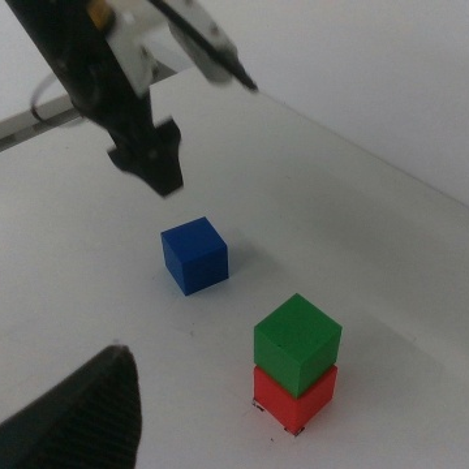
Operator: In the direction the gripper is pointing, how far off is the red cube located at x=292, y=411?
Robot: It's 11.9in.
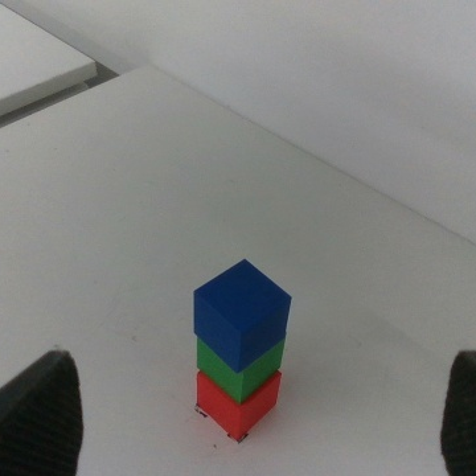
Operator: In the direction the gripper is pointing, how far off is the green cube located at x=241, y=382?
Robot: It's 11.0in.
